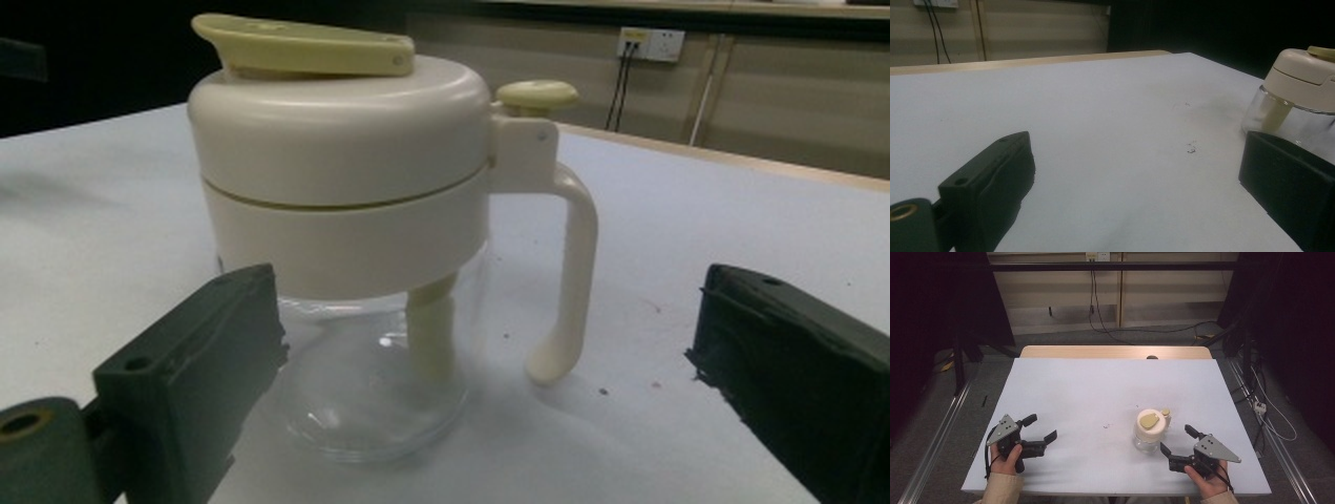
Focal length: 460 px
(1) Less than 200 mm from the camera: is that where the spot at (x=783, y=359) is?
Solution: yep
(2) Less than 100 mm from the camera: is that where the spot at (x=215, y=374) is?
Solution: yep
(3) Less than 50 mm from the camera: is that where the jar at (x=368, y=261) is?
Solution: nope
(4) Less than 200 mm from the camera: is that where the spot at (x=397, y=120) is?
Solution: yep
